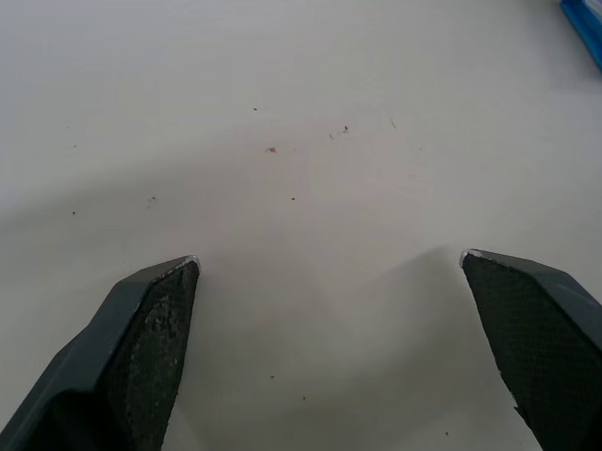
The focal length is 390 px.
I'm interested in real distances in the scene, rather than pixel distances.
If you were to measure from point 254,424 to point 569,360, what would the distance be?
2.54 inches

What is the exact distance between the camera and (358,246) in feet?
0.375

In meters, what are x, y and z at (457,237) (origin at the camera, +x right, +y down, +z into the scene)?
(0.047, 0.004, 0.117)

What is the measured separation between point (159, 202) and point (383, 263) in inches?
2.67

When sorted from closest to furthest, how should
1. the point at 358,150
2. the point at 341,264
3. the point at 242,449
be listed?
the point at 242,449 → the point at 341,264 → the point at 358,150

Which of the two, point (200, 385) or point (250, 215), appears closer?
point (200, 385)

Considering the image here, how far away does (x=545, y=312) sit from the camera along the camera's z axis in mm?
69

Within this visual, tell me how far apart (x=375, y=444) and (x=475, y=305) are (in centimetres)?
4.6

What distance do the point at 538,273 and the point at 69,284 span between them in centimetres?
10.9

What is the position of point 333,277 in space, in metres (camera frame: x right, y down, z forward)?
(0.009, 0.014, 0.108)

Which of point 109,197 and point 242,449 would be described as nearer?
point 242,449

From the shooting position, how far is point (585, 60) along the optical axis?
0.596 ft

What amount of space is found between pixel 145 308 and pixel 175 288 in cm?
1.6

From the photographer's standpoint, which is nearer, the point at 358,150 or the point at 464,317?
the point at 464,317

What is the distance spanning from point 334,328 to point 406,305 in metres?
0.020

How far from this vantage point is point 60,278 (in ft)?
0.332

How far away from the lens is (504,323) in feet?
0.274

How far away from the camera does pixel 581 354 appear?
61 mm

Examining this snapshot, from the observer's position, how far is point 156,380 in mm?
71

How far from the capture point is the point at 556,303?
0.067 meters

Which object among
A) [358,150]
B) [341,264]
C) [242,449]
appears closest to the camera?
[242,449]

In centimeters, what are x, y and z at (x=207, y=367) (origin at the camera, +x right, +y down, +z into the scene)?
(-2.3, 3.4, 9.5)

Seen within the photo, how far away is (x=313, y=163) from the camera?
0.425 ft
